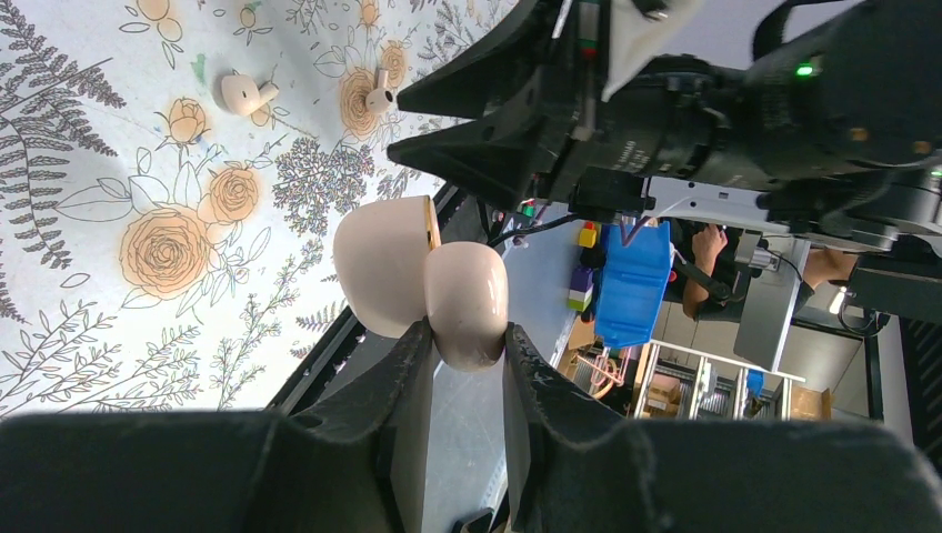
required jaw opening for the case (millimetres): 21
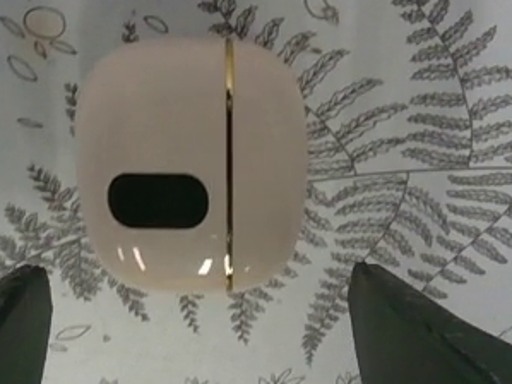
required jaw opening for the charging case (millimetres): 43
